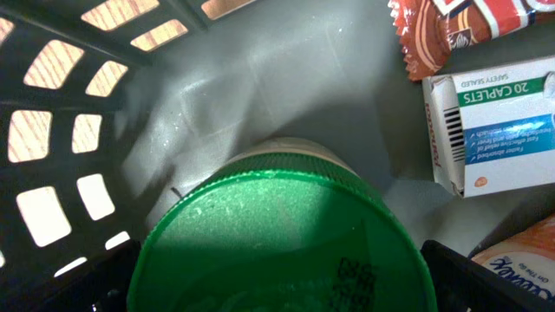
If the red-brown snack packet at column 442, row 25 were packed so it is in the same image column as the green-lidded jar, would that mean pushing it right? -> no
If the camera were focused on the green-lidded jar, would switching to the red-brown snack packet at column 442, row 25 mean focusing farther away? -> yes
Looking from the bottom of the picture upward, is the red-brown snack packet at column 442, row 25 seen later than the green-lidded jar? -> yes
Scanning the image from left to right, is the red-brown snack packet at column 442, row 25 passed before the green-lidded jar? -> no
With depth measured from the camera, does `depth(the green-lidded jar) < depth(the red-brown snack packet at column 442, row 25)` hold? -> yes
In a left-to-right mirrored copy of this picture, which half holds the white Panadol box at column 490, row 105: right or left? -> left
